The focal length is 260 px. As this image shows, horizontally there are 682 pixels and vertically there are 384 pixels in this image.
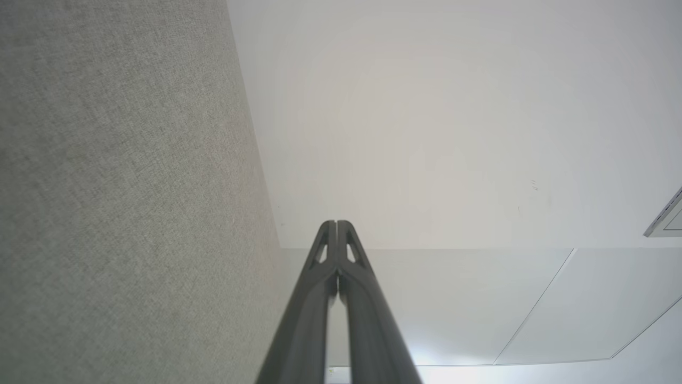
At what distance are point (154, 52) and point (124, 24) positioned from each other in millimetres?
25

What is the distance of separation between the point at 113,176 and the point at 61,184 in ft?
0.091

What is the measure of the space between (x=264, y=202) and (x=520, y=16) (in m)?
0.484

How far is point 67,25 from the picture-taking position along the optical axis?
0.116 m

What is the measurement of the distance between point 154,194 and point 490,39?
1.620 feet

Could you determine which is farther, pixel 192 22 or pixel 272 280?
pixel 272 280

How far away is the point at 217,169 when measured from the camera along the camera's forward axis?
256mm

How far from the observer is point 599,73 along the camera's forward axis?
0.412 m

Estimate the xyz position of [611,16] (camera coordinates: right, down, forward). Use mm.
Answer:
(416, -254, 370)

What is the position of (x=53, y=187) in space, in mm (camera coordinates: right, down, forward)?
(-131, 2, 111)

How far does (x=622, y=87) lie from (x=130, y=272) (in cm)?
70.9

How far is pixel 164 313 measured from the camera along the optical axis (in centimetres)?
18.1

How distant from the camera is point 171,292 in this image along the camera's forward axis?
7.36 inches

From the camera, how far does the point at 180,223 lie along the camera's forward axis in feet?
0.645

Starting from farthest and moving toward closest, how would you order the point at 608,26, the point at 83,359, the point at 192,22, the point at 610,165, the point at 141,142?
the point at 610,165
the point at 608,26
the point at 192,22
the point at 141,142
the point at 83,359

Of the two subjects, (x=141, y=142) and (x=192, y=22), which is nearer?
(x=141, y=142)

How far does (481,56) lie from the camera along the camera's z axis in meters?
0.424

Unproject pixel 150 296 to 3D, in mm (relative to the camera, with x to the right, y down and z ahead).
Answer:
(-127, 76, 168)

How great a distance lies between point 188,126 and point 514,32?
1.559 feet

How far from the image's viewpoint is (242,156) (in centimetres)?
31.9

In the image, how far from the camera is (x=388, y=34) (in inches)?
16.72

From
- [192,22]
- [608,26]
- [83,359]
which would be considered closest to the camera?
[83,359]
